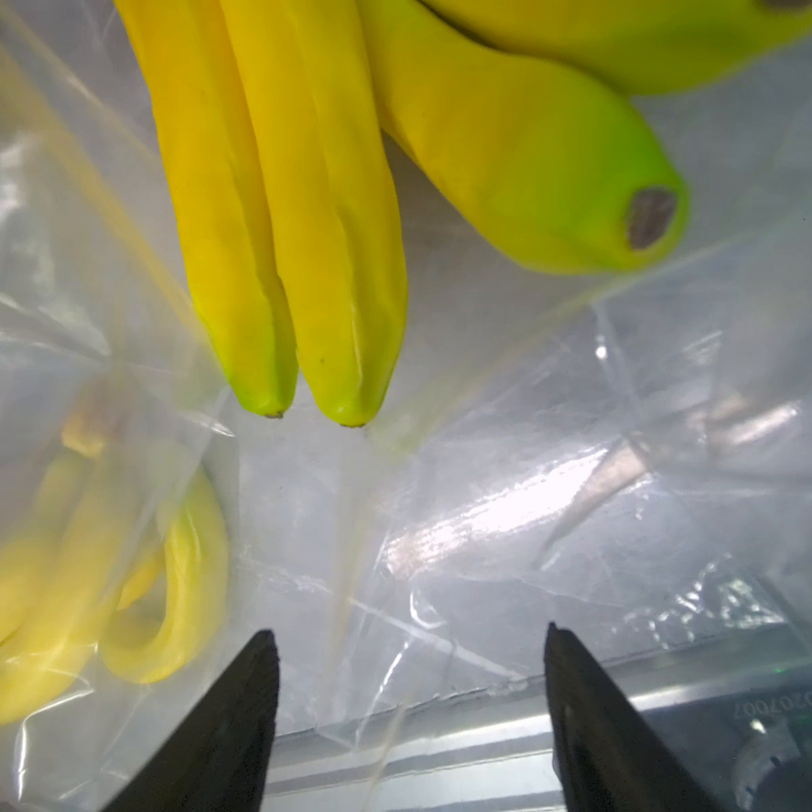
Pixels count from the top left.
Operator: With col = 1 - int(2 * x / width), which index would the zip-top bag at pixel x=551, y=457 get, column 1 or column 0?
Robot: column 0
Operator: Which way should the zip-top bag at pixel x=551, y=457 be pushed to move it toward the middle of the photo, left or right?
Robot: left
